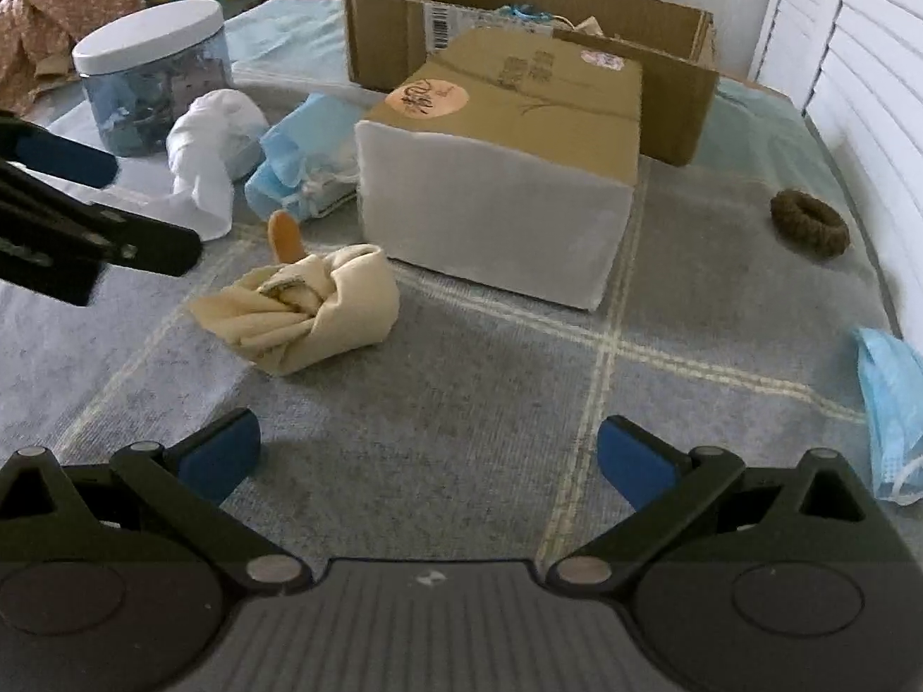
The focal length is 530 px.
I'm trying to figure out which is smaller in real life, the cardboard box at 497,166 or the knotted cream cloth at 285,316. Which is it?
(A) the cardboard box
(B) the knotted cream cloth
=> B
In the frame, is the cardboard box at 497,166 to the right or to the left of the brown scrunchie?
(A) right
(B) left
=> B
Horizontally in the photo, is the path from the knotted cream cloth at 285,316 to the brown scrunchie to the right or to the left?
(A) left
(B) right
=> B
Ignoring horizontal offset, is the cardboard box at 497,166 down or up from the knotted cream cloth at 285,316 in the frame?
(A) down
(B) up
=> B
